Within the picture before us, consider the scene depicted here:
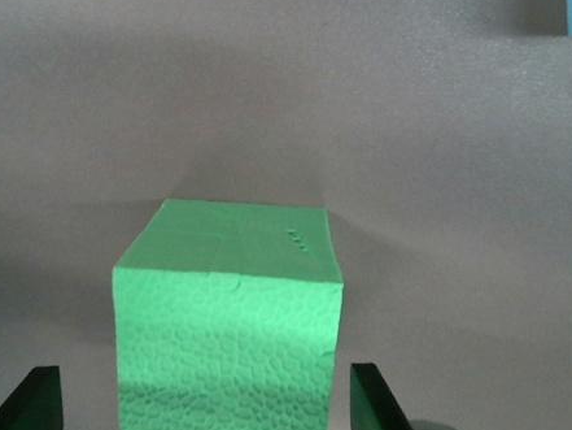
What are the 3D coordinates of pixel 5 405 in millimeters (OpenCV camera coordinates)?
(-70, 48, 120)

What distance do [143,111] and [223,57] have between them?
0.112ft

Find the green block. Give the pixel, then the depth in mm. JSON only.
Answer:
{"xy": [225, 351], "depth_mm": 132}

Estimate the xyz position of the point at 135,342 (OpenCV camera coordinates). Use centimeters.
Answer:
(-4.0, 3.4, 13.1)

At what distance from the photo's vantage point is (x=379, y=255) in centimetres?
19.1

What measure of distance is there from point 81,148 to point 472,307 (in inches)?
6.21

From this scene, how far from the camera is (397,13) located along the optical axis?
165mm

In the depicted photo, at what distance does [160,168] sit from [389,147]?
0.269ft

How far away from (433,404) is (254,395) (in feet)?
0.34

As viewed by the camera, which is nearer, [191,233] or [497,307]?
[191,233]

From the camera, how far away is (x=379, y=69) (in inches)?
6.69

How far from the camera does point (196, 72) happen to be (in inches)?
6.66

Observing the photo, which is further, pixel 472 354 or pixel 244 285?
pixel 472 354

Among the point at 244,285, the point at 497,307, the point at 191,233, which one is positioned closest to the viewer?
the point at 244,285

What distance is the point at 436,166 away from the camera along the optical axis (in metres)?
0.18

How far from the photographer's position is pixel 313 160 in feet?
0.59

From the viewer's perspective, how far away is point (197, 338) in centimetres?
13.1

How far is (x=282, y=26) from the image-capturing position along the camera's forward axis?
0.542ft
